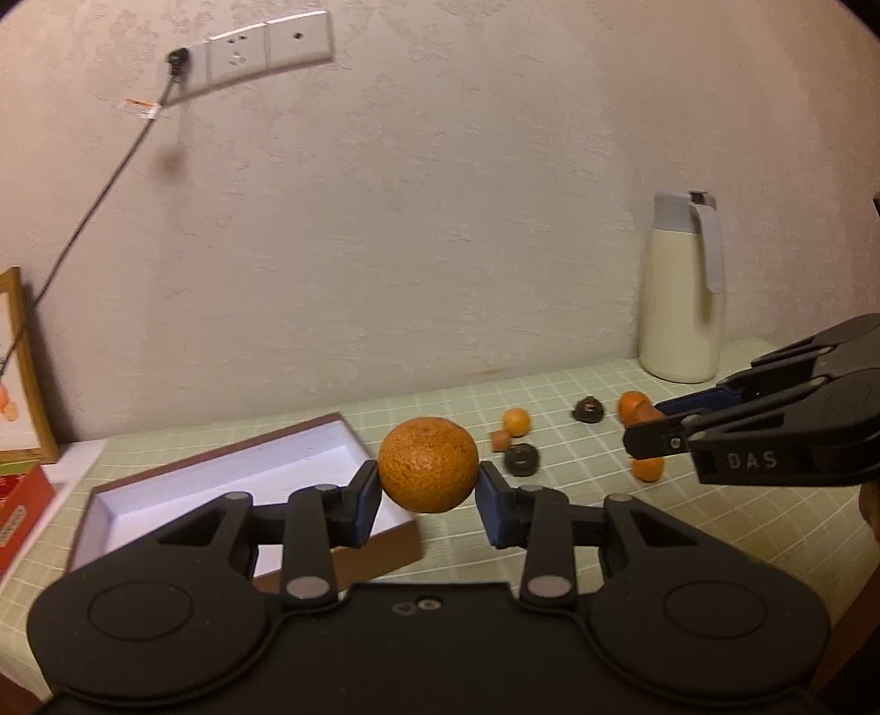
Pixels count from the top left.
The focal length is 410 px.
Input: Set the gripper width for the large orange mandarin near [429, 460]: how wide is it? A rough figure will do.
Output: 4 cm
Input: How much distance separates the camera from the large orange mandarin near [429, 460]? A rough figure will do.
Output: 14 cm
